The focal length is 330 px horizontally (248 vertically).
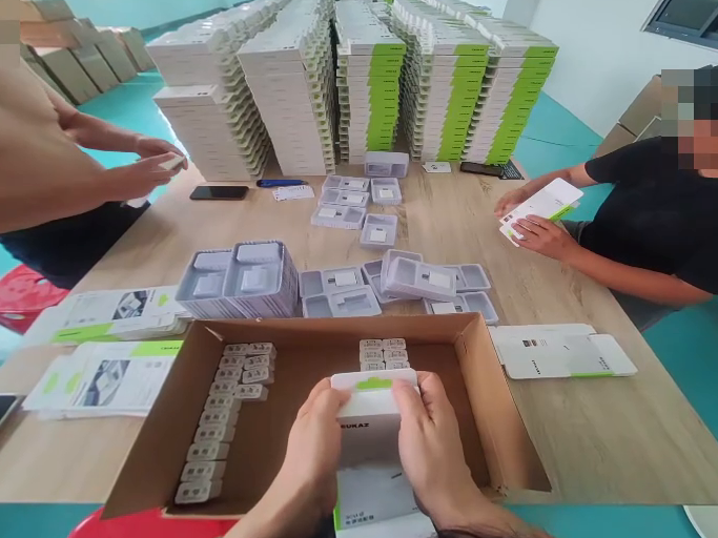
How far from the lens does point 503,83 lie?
0.795 m

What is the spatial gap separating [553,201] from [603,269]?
0.739 feet

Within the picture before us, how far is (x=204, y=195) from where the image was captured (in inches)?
41.46

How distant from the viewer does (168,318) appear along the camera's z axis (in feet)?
2.252

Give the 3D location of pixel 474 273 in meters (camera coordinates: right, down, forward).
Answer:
(0.266, 0.012, 0.752)

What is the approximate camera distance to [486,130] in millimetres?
954

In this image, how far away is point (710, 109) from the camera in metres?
0.514

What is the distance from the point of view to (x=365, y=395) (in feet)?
1.178

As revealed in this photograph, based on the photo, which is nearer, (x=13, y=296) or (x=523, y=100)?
(x=523, y=100)

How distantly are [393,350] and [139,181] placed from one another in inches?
26.24

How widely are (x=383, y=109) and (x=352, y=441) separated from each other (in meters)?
0.983

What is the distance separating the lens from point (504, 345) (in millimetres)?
659

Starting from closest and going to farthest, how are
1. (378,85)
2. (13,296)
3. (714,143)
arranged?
(714,143), (378,85), (13,296)

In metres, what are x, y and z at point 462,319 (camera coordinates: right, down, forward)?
(0.181, 0.112, 0.588)

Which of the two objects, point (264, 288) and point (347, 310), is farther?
point (347, 310)

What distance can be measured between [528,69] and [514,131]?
9.21 inches

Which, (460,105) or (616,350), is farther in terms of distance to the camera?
(460,105)

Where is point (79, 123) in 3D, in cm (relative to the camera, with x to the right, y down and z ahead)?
(-69.0, -47.5, 76.7)

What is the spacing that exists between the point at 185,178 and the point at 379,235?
28.29 inches

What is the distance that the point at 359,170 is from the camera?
3.318ft

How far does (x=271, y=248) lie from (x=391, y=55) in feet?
2.364

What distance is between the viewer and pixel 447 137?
98.4 cm

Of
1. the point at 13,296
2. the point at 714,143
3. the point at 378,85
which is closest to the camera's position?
the point at 714,143
